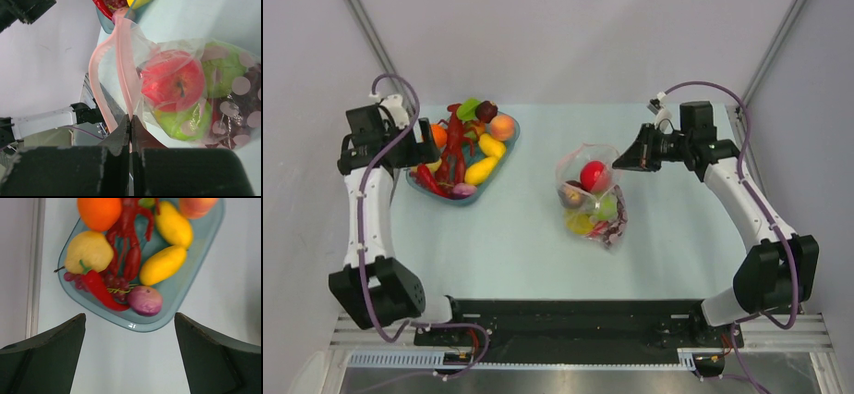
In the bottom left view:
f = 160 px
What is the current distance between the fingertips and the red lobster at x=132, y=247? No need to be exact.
22 cm.
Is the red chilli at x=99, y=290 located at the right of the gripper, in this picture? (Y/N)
N.
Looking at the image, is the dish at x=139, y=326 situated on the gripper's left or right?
Right.
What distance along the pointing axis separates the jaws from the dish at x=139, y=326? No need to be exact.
6 cm.
